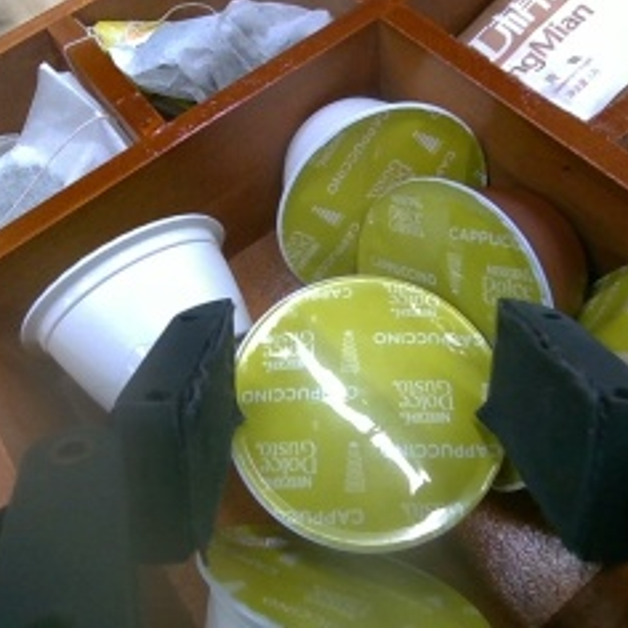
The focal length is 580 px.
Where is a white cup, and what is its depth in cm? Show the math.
Position in the image: (99, 315)
Edges: (55, 356), (224, 261)
Span in the image = √((224 − 55)² + (356 − 261)²) = 194 px
Real span ≈ 4.1 cm
Depth = focal length × real span ÷ span in the image = 580 × 4.1 ÷ 194 = 12.3 cm
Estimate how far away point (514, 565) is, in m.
0.127
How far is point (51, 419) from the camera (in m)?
0.132
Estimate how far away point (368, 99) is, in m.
0.144
